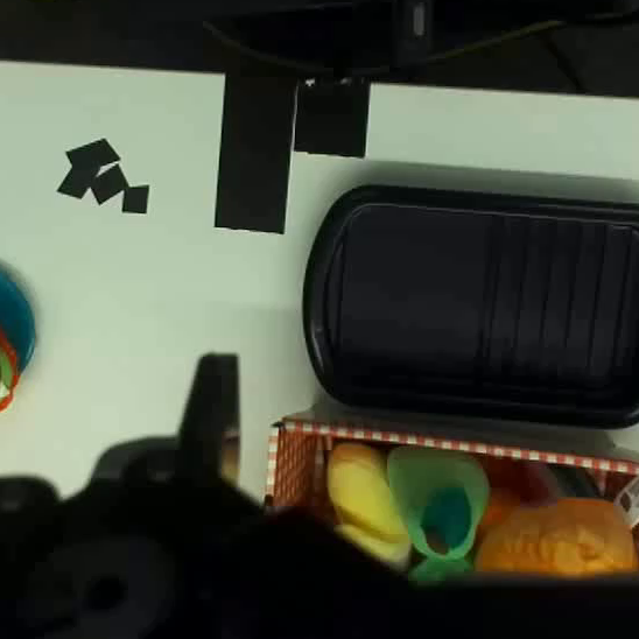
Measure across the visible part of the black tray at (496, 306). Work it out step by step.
True size: about 15.6 cm
Edges: (489, 417), (505, 196)
Size in the image = sqrt((505 - 489)^2 + (417 - 196)^2) = 222 px
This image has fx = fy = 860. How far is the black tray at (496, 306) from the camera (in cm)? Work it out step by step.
Distance from the camera = focal length * true size / size in the image = 860 * 15.6 / 222 = 60.4 cm
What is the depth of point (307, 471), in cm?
60.2
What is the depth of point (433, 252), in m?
0.598
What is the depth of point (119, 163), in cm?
61.5
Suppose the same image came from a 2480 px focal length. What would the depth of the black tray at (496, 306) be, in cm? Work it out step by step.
Distance from the camera = focal length * true size / size in the image = 2480 * 15.6 / 222 = 174.3 cm
